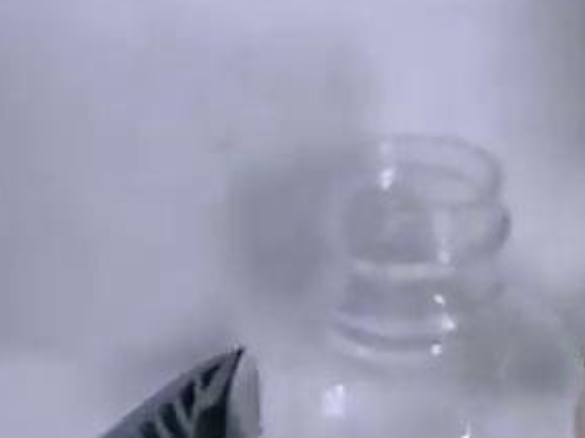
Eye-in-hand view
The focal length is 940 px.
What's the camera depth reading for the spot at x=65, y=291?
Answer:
About 12 centimeters
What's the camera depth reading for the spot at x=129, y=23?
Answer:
About 10 centimeters
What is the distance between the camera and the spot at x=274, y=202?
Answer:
About 11 centimeters
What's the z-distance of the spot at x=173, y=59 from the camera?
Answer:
About 10 centimeters
